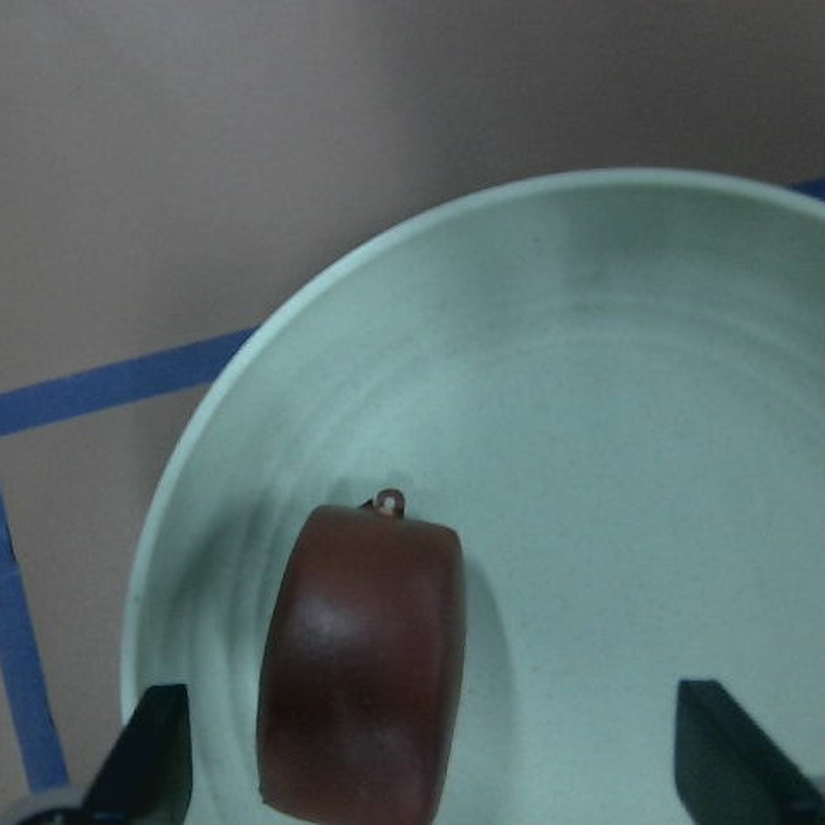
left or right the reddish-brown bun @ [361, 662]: left
